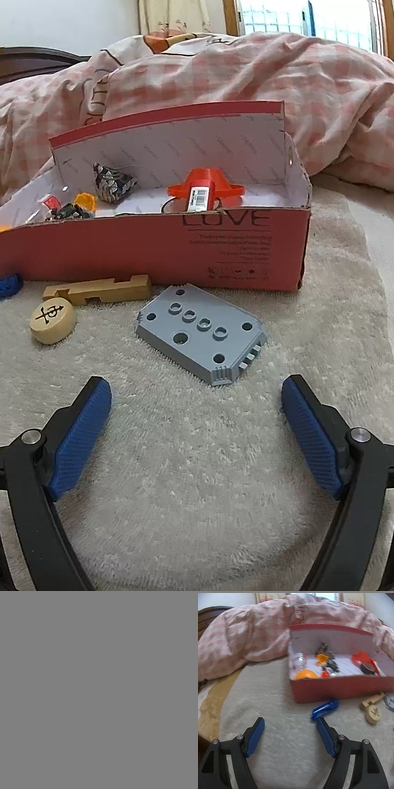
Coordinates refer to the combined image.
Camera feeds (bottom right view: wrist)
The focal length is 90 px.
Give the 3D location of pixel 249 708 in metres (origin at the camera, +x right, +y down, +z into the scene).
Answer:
(-0.079, 0.029, 0.140)

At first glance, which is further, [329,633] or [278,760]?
[329,633]

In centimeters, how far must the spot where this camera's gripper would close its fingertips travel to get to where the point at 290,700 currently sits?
3.2

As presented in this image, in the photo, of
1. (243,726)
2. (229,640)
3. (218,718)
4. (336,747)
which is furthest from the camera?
(229,640)

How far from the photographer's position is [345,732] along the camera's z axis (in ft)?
0.346

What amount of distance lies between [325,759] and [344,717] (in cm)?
6.5

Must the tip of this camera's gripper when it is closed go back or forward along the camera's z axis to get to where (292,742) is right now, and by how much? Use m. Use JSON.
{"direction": "back", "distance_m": 0.024}

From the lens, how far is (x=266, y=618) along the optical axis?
186 mm

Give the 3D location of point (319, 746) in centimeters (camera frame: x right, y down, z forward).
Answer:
(3.1, 6.9, 9.8)

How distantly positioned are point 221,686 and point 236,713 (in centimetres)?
15.6

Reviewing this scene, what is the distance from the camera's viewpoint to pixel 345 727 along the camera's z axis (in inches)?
4.33

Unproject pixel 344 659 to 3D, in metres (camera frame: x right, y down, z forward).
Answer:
(0.135, -0.086, 0.219)

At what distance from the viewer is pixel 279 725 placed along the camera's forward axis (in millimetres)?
122

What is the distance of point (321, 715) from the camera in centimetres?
12.4

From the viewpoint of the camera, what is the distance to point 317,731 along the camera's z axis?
0.112 meters

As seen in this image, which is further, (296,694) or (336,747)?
(296,694)

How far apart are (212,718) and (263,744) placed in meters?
0.163

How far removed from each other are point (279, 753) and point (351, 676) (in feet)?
0.439

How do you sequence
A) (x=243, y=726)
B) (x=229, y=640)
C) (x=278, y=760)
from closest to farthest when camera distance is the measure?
(x=278, y=760)
(x=243, y=726)
(x=229, y=640)

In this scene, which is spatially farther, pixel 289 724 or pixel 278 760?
pixel 289 724

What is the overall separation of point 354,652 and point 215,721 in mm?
431

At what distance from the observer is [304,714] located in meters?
0.131

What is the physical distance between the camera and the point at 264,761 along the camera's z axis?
0.087m

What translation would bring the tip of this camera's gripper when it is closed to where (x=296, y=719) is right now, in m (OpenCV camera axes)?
(0.009, 0.001, -0.002)

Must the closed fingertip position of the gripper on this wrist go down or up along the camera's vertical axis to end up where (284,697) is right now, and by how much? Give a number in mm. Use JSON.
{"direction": "up", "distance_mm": 28}

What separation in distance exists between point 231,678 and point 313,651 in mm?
259

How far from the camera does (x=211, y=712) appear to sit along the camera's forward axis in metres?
0.154
